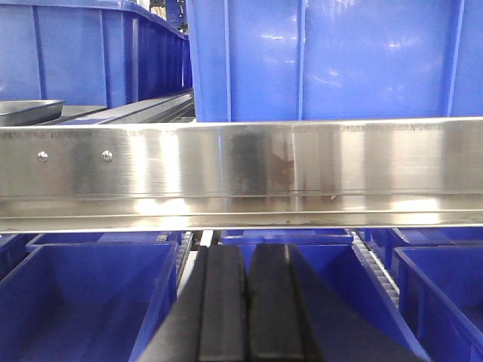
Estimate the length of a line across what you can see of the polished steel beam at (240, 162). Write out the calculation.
Real size ≈ 9.6 cm
Edges: (240, 123), (242, 226)
Size in the image = sqrt((242 - 240)^2 + (226 - 123)^2) = 103 px
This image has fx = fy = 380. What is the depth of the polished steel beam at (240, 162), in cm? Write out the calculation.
Depth = focal length * real size / size in the image = 380 * 9.6 / 103 = 35.4 cm
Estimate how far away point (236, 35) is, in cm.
33.4
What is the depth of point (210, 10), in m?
0.33
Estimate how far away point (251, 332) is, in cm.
7.8
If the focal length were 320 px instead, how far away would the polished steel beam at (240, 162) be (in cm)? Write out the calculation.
Depth = focal length * real size / size in the image = 320 * 9.6 / 103 = 29.8 cm
